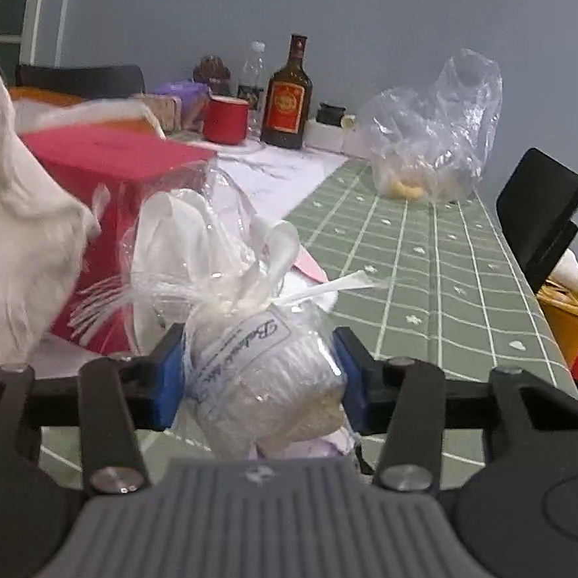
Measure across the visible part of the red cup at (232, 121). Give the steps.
Actual size ~ 8.4 cm
Endpoints: (205, 118), (247, 123)
Size in pixels = sqrt((247 - 205)**2 + (123 - 118)**2) = 42 px
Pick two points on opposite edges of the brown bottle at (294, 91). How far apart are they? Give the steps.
Actual size ~ 9.4 cm
Endpoints: (268, 87), (311, 95)
Size in pixels = sqrt((311 - 268)**2 + (95 - 87)**2) = 44 px
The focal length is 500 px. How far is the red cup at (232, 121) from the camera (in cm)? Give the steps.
Depth = focal length * actual size / size in pixels = 500 * 8.4 / 42 = 100.0 cm
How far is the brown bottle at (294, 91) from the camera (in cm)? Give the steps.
Depth = focal length * actual size / size in pixels = 500 * 9.4 / 44 = 106.8 cm
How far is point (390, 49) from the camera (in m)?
1.104
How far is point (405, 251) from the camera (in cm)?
55.2
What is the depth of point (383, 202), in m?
0.756
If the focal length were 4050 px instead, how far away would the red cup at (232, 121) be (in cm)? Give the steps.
Depth = focal length * actual size / size in pixels = 4050 * 8.4 / 42 = 810.0 cm
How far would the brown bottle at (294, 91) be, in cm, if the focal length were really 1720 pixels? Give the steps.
Depth = focal length * actual size / size in pixels = 1720 * 9.4 / 44 = 367.5 cm
